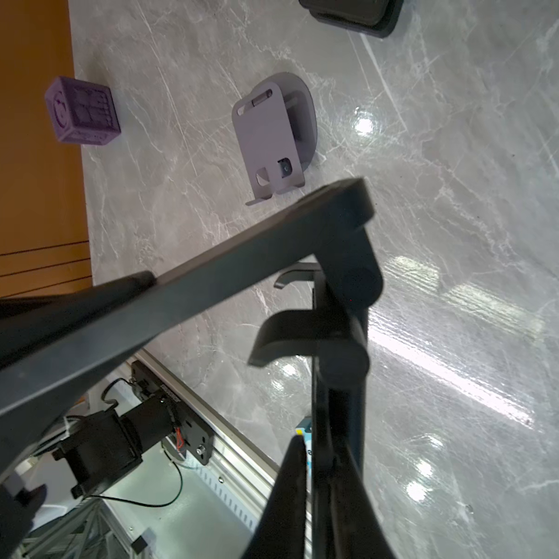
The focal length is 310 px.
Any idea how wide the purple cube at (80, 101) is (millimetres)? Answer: It measures about 79 millimetres.
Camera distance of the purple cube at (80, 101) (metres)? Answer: 0.382 metres, roughly.
